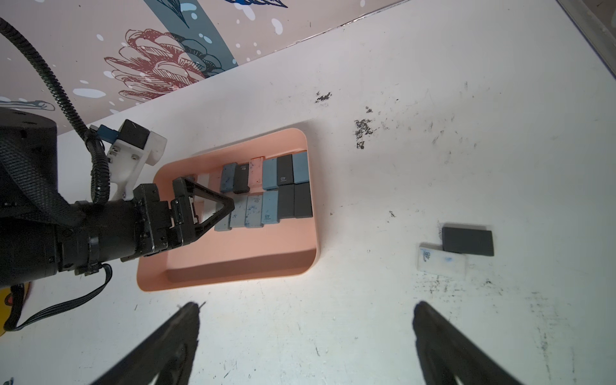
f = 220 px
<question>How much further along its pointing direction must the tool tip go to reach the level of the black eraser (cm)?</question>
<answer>12.5 centimeters</answer>
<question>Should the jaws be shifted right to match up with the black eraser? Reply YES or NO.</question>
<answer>YES</answer>
